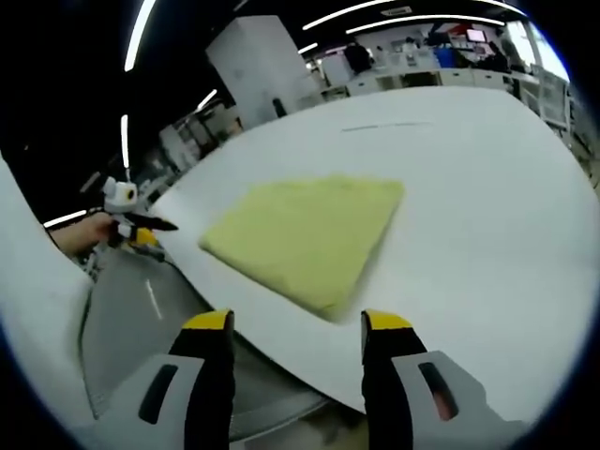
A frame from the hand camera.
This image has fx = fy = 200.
[INFO] depth reading for the point at x=321, y=241: 24.6 centimetres
[INFO] farther from camera (the point at x=208, y=133 vs the garment seen at x=305, y=234): the point at x=208, y=133
[INFO] camera-nearest of the point at x=335, y=299 and the point at x=254, y=129: the point at x=335, y=299
[INFO] the point at x=250, y=142 depth estimate: 107.6 centimetres
[INFO] straight-line distance the point at x=254, y=129 to the garment seen at x=305, y=234: 155.8 centimetres
[INFO] farther target (the point at x=219, y=232, the point at x=390, y=294): the point at x=219, y=232
